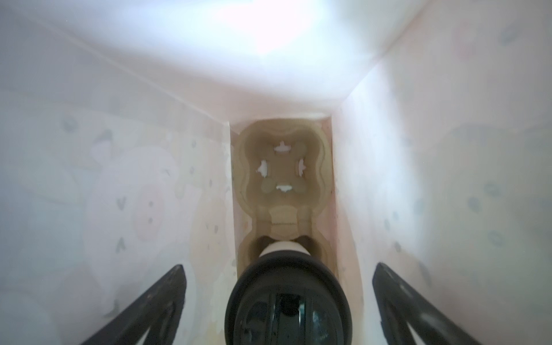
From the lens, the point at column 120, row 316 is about 3 inches away.
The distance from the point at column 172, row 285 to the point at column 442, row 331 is 4 inches.
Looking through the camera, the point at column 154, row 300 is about 3 inches away.
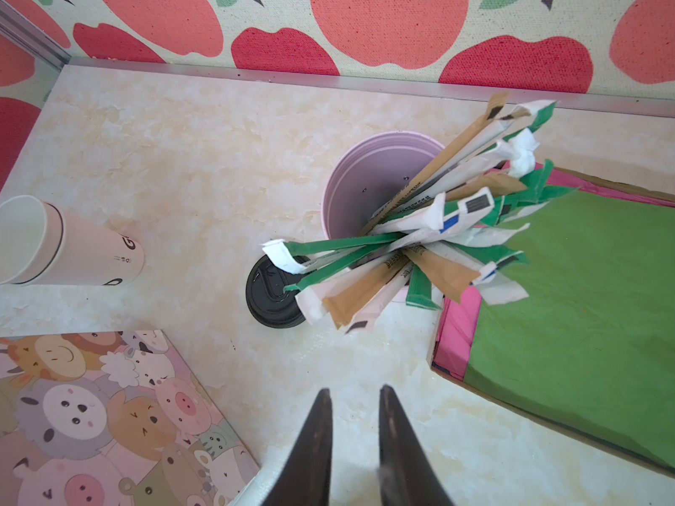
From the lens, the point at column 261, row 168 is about 16 inches away.
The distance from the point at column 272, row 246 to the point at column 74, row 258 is 13 inches.
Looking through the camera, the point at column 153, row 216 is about 17 inches away.
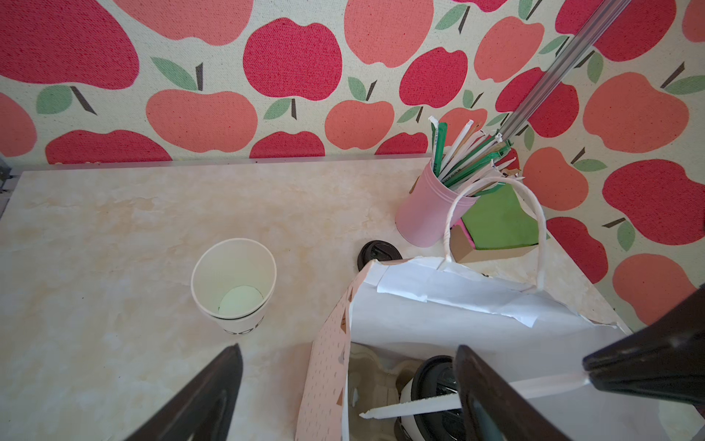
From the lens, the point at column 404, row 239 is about 21 inches away.
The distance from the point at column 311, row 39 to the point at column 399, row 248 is 16 inches.
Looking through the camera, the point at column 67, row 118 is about 15 inches away.
